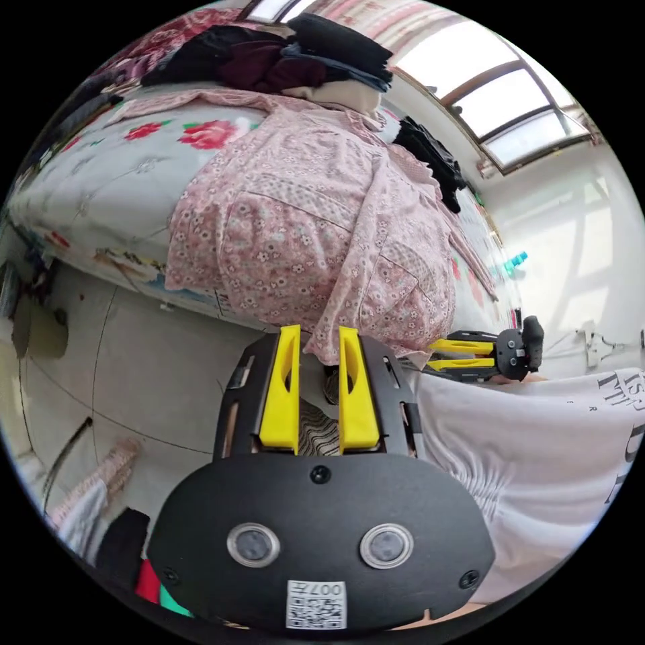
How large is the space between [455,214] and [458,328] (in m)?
0.684

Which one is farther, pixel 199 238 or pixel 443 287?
pixel 443 287

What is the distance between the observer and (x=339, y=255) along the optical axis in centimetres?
26.2

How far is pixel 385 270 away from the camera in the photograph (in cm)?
28.9

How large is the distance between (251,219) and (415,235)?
323mm

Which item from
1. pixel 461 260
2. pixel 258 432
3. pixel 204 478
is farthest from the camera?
pixel 461 260

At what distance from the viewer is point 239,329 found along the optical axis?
1011 millimetres

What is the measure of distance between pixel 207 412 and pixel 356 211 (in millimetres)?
1123

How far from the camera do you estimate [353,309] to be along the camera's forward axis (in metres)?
0.263

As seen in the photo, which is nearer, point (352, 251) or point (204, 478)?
point (204, 478)

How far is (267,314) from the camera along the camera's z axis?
13.13 inches

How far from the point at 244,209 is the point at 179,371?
1010mm

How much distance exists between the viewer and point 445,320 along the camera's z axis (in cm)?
36.9

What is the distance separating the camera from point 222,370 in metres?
0.933

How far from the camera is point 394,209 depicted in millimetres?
337

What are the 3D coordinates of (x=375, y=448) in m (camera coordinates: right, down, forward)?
(0.019, 0.045, 0.061)

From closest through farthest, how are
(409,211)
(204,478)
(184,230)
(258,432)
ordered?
1. (204,478)
2. (258,432)
3. (184,230)
4. (409,211)

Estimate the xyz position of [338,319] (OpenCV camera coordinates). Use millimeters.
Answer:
(17, -12, 265)

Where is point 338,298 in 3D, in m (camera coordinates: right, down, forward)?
(0.017, -0.040, 0.254)

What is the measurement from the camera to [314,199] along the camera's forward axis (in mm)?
238

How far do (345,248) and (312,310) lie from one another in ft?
0.396

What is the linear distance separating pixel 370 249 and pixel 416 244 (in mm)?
127
